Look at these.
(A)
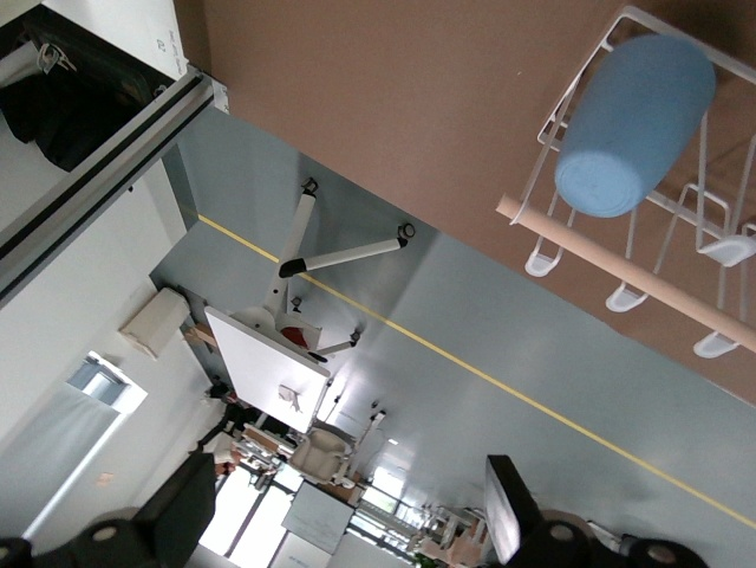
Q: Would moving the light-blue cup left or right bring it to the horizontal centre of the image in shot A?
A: left
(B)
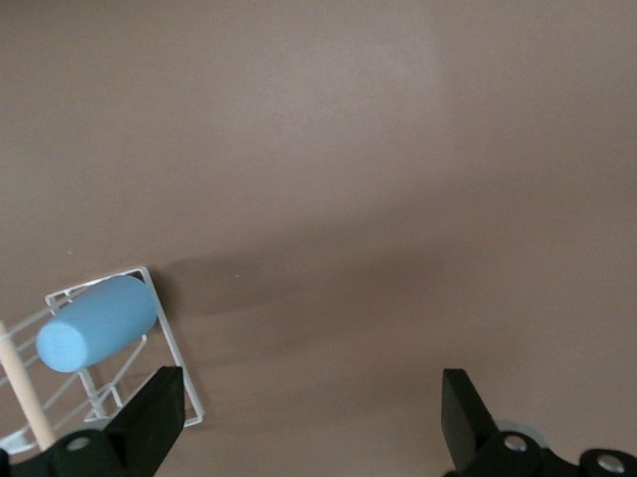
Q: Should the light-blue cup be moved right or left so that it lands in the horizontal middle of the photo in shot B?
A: right
